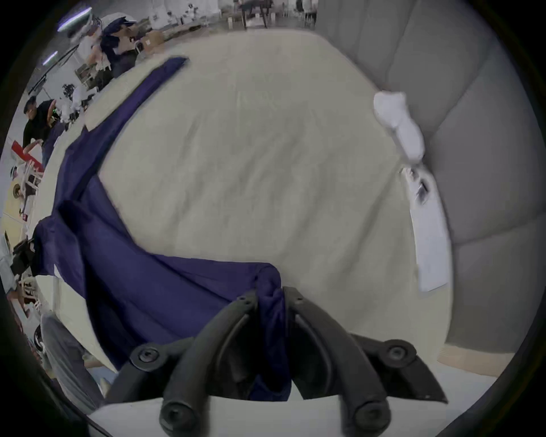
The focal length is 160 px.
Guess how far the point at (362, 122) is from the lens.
About 18.3 cm.
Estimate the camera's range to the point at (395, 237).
Around 14.1 cm.
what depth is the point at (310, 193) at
The camera is 15.3 cm from the point at (310, 193).
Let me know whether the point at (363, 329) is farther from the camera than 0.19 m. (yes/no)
no
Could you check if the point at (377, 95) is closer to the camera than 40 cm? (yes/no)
yes
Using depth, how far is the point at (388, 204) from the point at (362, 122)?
Roughly 12.8 cm.
